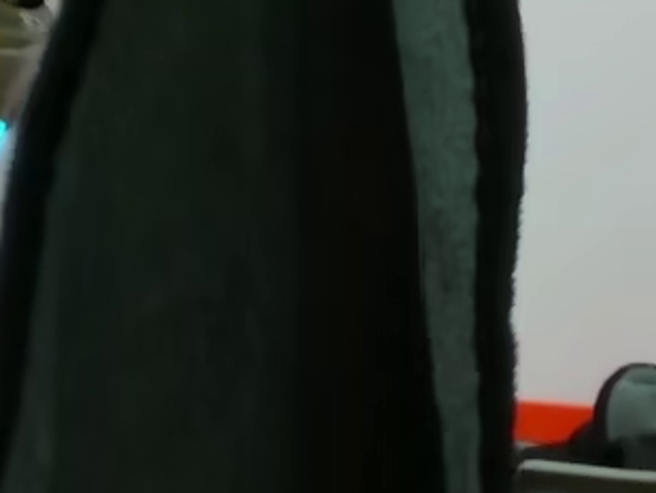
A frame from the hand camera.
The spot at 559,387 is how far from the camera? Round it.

Its depth is about 0.83 metres.

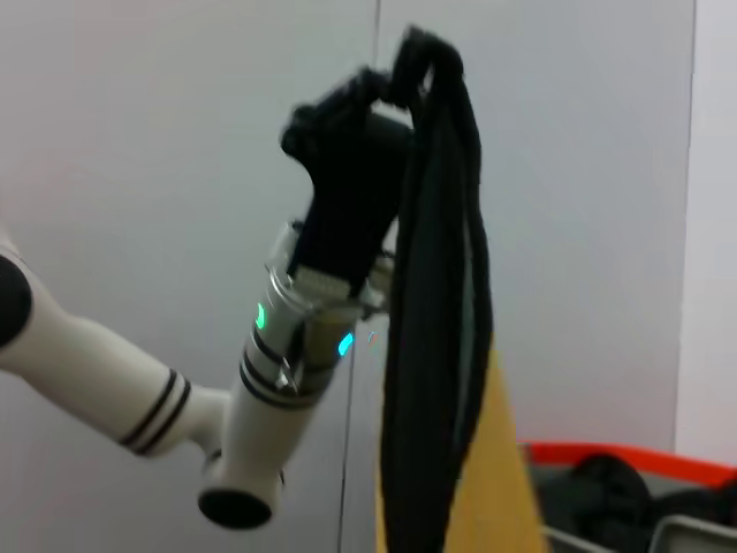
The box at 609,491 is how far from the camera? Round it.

Its depth is about 0.64 metres.

